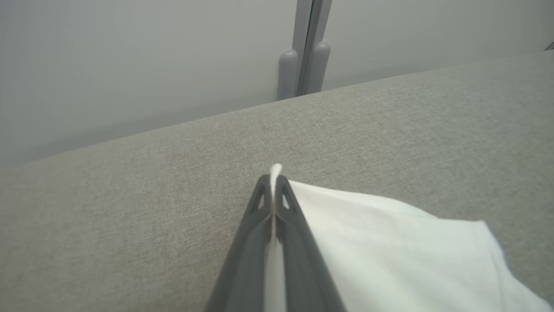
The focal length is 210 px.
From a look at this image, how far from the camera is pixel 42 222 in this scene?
10.4cm

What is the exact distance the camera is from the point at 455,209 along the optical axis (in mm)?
122

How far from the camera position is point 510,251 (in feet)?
0.363

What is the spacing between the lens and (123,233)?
0.340 feet

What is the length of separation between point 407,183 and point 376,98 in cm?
8.0

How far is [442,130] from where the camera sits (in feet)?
0.515

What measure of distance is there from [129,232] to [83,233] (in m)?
0.024

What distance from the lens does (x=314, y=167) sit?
0.430ft

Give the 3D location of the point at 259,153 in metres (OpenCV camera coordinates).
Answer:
(-0.011, -0.008, 0.135)

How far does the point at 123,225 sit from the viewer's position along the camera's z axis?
0.106 meters

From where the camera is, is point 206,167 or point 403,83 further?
point 403,83

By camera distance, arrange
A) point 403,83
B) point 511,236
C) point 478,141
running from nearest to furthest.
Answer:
point 511,236 < point 478,141 < point 403,83

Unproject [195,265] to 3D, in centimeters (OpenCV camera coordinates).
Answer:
(-3.8, 4.6, 9.8)

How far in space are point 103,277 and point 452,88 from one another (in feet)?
0.944

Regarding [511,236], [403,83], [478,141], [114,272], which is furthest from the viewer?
[403,83]

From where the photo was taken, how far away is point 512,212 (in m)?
0.123

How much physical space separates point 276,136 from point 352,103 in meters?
0.071

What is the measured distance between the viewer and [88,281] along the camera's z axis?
0.298 ft

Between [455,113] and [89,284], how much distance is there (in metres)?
0.261

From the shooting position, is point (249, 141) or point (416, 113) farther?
point (416, 113)

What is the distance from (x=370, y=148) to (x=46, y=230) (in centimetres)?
18.9

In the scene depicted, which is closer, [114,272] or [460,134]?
[114,272]

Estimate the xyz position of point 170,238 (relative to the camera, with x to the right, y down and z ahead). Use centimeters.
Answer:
(-5.2, 3.5, 10.3)
